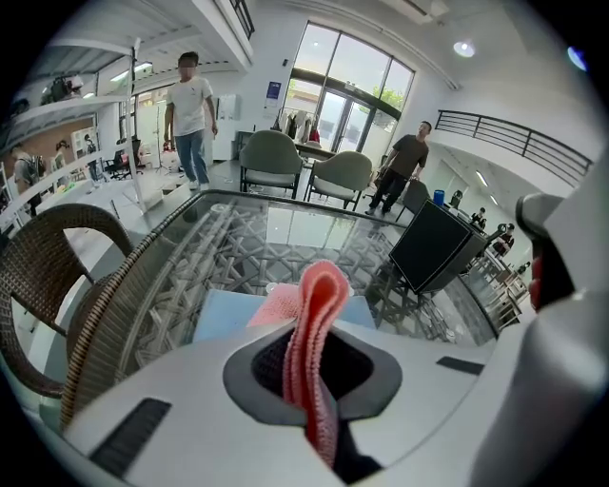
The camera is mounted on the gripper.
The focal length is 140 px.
Q1. Is it more than 0.4 metres from the camera to pixel <422, 250>? Answer yes or no.
A1. No.

Q2. Not the pixel distance, the real one: how far is pixel <348, 197> from pixel <190, 259>, in metres?
A2. 1.341

Q3. Pixel <361, 146> — depth, in metres?
A3. 3.802

Q4. Q: distance between pixel <399, 269> and pixel <422, 250>, in metres?
A4. 0.055

Q5. How far apart are pixel <361, 146> and pixel <411, 309> in real space, point to point, in metres?
A5. 5.061

Q6. Which lies at the greater depth: pixel <190, 259> or pixel <309, 111>?
A6. pixel <309, 111>

Q7. How far away does pixel <411, 309> sit from the point where this was shot, in metres?
A7. 0.174

